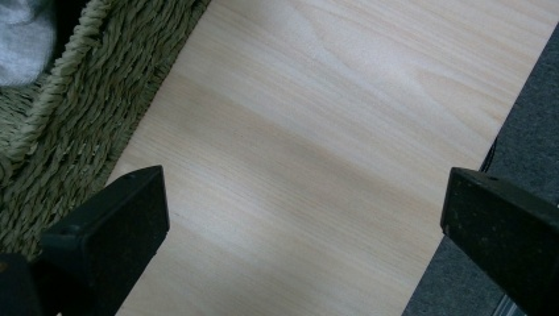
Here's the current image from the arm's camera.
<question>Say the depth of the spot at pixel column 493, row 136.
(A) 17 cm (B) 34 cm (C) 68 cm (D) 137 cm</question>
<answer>(A) 17 cm</answer>
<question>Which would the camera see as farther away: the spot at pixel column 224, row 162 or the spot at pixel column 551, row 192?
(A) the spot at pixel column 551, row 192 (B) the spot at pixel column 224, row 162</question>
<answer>(A) the spot at pixel column 551, row 192</answer>
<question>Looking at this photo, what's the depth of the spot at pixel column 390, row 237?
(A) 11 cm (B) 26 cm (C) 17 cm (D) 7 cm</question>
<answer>(C) 17 cm</answer>
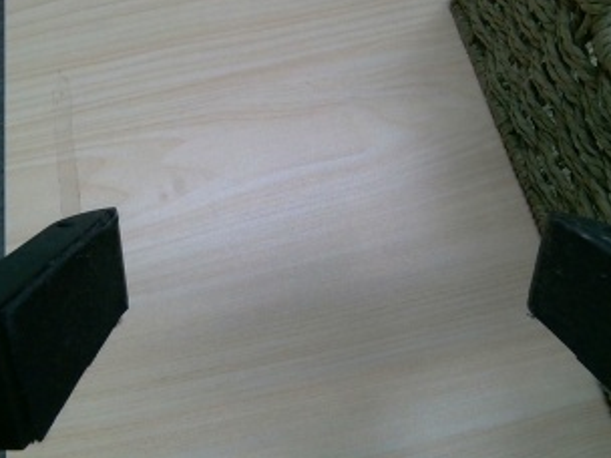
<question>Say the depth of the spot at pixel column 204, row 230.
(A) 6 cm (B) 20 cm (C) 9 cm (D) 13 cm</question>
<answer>(B) 20 cm</answer>
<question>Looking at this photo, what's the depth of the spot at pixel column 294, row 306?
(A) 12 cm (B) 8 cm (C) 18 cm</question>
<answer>(C) 18 cm</answer>
